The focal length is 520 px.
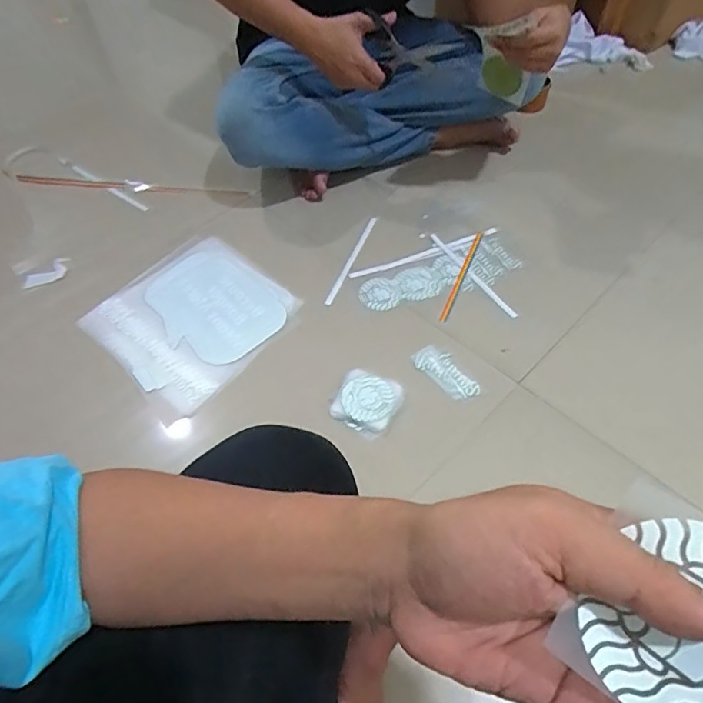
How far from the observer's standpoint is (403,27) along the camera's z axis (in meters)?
1.099

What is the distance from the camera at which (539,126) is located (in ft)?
3.697

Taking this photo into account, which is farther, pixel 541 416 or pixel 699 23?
pixel 699 23

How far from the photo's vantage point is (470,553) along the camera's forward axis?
0.618ft

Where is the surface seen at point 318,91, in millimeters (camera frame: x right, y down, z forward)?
(-56, -446, 886)

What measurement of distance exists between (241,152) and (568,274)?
553 millimetres

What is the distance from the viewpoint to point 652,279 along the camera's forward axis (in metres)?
0.804

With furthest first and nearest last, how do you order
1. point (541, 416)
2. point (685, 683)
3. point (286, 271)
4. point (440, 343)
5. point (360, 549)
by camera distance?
1. point (286, 271)
2. point (440, 343)
3. point (541, 416)
4. point (360, 549)
5. point (685, 683)

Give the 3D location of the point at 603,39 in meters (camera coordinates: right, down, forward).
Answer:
(0.591, -0.732, 1.210)

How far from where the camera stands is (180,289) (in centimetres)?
82.2

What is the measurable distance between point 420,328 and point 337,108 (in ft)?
1.320

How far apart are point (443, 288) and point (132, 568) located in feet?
2.091

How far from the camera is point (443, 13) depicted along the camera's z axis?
1.212 m

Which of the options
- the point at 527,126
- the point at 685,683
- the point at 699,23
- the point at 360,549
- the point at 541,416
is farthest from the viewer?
the point at 699,23

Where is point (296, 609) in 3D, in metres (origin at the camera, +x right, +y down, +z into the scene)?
(-0.028, 0.133, 0.265)

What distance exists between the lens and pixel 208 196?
955 millimetres

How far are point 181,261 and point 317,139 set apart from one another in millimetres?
306

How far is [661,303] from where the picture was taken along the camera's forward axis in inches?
30.19

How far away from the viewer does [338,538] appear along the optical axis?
0.813 feet

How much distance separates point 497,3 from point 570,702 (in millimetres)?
1028

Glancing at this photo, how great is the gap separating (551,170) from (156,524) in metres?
0.998

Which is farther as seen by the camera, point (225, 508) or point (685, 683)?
point (225, 508)

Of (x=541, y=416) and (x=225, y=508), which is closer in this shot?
(x=225, y=508)
